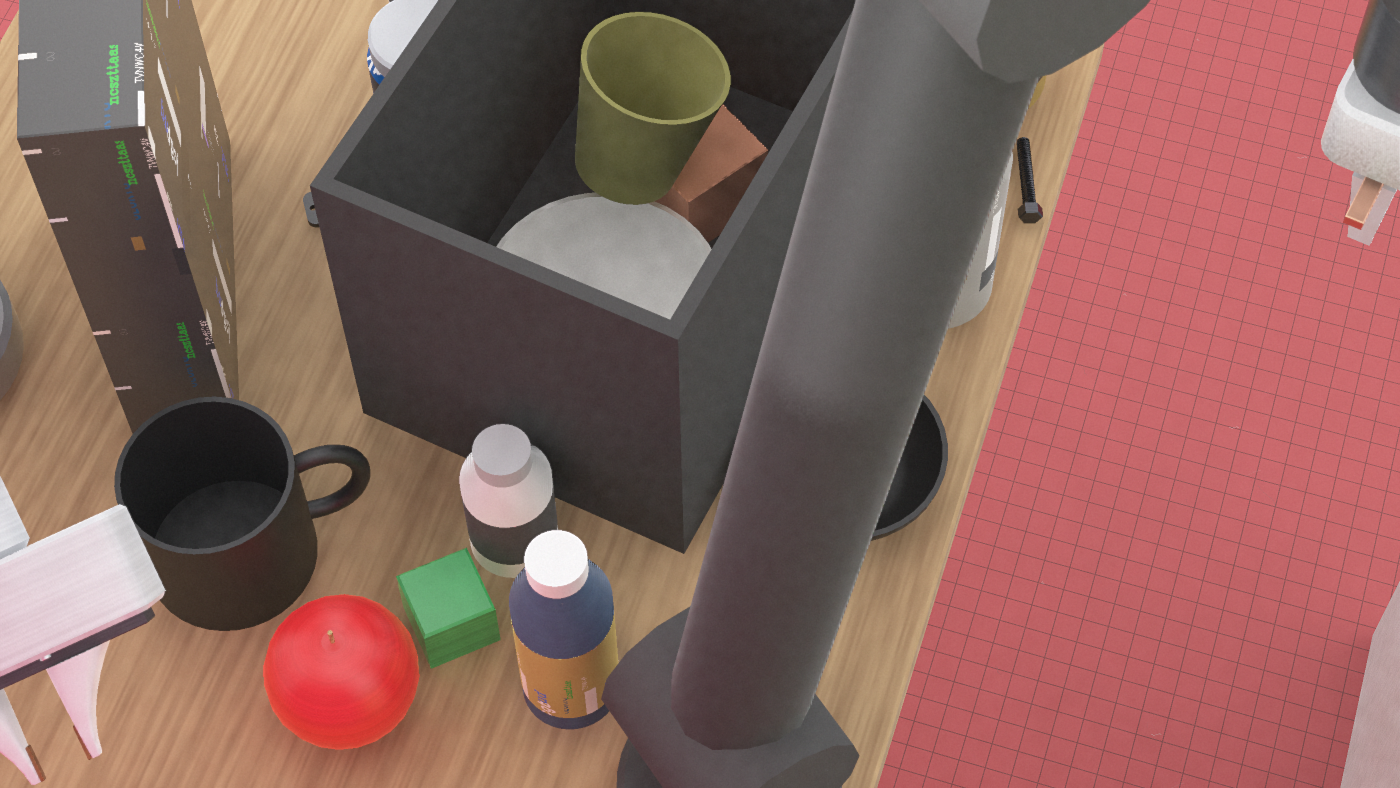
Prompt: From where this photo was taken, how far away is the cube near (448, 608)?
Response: 1.36 m

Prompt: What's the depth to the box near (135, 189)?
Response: 1.26 m

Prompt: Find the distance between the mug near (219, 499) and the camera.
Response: 1.43 m

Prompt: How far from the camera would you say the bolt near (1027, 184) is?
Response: 1.53 m

